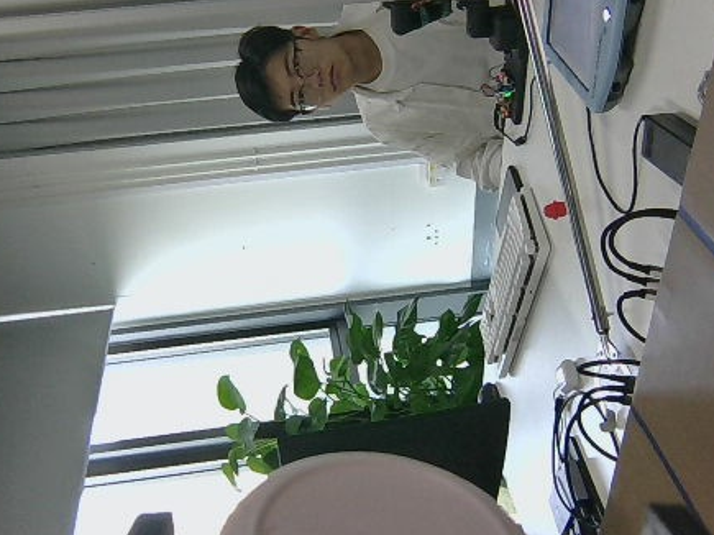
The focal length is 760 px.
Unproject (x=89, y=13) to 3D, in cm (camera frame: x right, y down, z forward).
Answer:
(-16.3, -15.4, 45.9)

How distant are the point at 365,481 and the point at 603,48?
82.9 cm

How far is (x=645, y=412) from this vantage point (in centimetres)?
76.3

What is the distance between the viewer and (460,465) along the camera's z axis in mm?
1087

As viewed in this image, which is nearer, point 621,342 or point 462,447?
point 621,342

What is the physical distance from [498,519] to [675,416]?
0.651 metres

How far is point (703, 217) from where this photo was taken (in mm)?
614

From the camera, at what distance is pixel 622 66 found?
84.9 centimetres

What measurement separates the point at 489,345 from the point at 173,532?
141.3cm

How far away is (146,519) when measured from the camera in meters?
0.141

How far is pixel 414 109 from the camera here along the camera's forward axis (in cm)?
164.5

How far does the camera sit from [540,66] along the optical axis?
3.167ft

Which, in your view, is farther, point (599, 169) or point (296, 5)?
point (599, 169)

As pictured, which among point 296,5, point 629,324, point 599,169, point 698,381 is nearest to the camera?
point 296,5

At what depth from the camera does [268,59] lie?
1514 millimetres

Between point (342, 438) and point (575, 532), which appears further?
point (575, 532)

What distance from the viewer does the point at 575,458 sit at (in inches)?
45.49

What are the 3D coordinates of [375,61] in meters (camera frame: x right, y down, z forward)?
(0.038, -0.430, 1.583)

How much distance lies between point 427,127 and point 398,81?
0.438 ft

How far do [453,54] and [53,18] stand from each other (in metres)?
1.189

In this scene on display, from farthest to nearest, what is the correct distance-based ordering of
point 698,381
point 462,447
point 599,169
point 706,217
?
point 462,447 > point 599,169 > point 698,381 > point 706,217

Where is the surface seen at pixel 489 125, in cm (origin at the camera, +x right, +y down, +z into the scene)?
(28.9, -31.0, 166.0)

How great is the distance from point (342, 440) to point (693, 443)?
462mm
